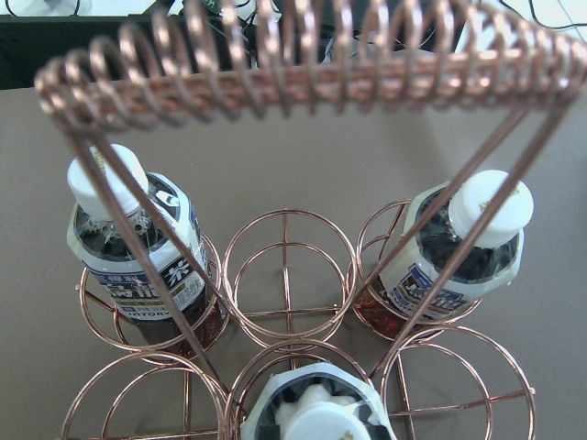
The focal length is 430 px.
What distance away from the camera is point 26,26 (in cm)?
49.0

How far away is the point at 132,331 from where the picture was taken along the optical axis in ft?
1.190

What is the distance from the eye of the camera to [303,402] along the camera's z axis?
0.634ft

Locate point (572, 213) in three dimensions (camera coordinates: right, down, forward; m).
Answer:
(0.279, -0.009, 0.426)

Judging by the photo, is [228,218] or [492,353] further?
[228,218]

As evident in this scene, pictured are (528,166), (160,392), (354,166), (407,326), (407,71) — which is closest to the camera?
(407,71)

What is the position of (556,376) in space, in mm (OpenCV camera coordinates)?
(219, 129, 355)

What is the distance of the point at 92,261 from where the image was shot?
20.3cm

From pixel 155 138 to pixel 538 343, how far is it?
41.7cm

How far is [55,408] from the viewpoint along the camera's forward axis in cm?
33.4

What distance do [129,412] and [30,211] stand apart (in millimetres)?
218

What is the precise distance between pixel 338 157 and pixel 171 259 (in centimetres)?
27.4

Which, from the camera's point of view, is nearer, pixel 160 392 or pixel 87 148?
pixel 87 148

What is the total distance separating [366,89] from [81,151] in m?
0.056

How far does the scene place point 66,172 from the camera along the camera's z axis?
43.2 centimetres

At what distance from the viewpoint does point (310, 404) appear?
0.577ft

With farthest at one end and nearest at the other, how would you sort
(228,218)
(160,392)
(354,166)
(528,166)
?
1. (354,166)
2. (228,218)
3. (160,392)
4. (528,166)

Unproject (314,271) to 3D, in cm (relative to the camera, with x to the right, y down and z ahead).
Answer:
(1.9, 4.5, 39.3)

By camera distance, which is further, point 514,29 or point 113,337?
point 113,337

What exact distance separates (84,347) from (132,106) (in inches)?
13.40

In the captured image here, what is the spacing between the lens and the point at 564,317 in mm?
378

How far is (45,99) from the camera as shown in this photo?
7.3 centimetres

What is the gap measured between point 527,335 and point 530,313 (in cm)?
2.2
